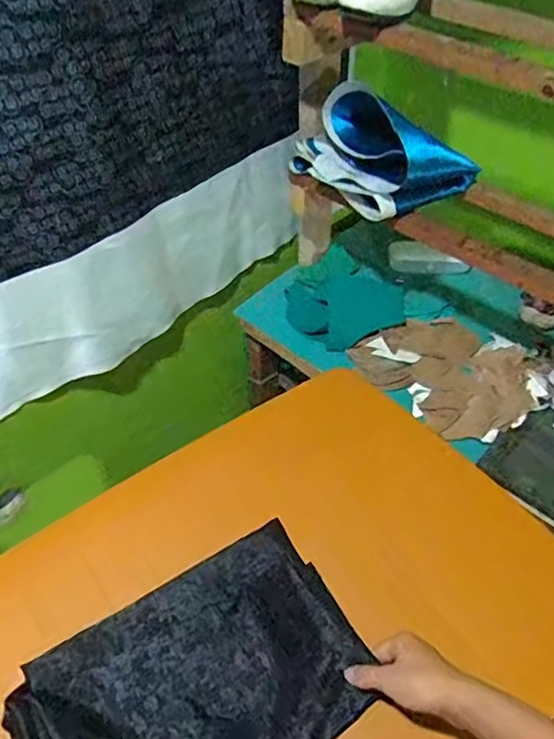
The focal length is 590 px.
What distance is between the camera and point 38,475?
1.058m

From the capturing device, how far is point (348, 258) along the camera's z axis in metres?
1.168

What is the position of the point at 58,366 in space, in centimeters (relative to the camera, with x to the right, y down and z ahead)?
(-35.2, -0.5, 94.2)

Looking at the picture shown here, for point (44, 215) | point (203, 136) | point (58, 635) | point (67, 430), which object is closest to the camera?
point (58, 635)

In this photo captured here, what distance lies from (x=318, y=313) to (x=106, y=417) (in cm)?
43.4

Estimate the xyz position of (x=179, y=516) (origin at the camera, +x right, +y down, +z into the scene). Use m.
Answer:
(-0.125, 0.190, 0.759)

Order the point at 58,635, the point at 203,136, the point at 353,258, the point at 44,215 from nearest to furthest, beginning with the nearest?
the point at 58,635, the point at 44,215, the point at 203,136, the point at 353,258

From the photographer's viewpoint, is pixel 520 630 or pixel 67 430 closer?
pixel 520 630

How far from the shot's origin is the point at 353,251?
1.226 metres

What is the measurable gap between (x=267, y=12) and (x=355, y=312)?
508mm

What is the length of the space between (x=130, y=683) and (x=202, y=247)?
0.726m

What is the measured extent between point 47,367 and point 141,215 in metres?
0.283

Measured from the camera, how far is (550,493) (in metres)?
0.840

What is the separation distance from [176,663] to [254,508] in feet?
0.734

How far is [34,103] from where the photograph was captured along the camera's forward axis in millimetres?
684

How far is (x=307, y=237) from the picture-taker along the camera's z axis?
1.144 m

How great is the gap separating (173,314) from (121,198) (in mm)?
288

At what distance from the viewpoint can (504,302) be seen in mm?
1103

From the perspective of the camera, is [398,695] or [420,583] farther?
[420,583]

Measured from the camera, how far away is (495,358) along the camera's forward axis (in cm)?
99.7

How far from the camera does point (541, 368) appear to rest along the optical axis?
3.149 ft

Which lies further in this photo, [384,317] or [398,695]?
[384,317]

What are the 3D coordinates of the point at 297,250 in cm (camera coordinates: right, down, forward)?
(4.2, -24.9, 122.8)
